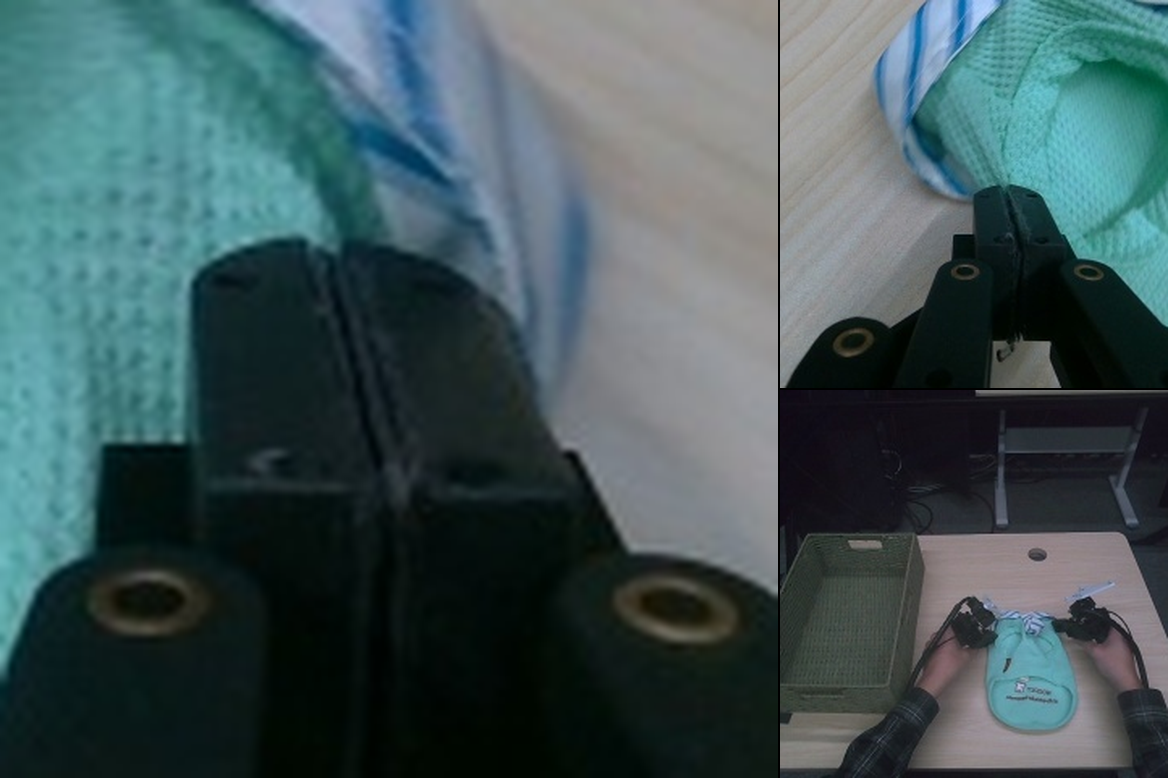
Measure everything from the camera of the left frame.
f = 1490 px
how far away is the spot at (467,222) from the camera in this shot I'd say 0.103 m.
What depth would a depth sensor at the camera report for the spot at (119,304)? Roughly 0.096 m from the viewpoint.
If you stretched a string from the spot at (671,528) straight to the spot at (289,617), how long would it be? I'd say 0.060 m.
